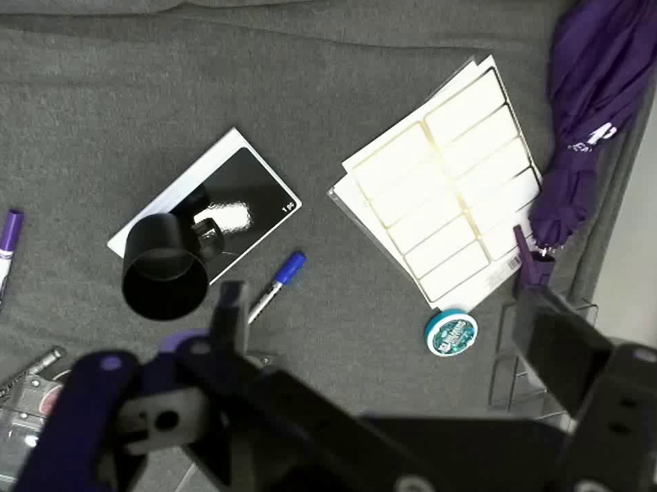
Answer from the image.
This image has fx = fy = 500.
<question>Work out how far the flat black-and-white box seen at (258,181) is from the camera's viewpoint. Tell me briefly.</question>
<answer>About 573 millimetres from the camera.</answer>
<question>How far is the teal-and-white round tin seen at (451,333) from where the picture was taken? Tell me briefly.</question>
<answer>That's 790 millimetres.</answer>
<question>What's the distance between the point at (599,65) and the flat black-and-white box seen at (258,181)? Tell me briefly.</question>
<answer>They're about 415 millimetres apart.</answer>
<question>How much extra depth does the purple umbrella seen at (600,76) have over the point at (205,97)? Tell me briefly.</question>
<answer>It's 85 millimetres farther away.</answer>
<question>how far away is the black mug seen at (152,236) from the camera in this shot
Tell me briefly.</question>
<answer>Roughly 482 millimetres from the viewpoint.</answer>
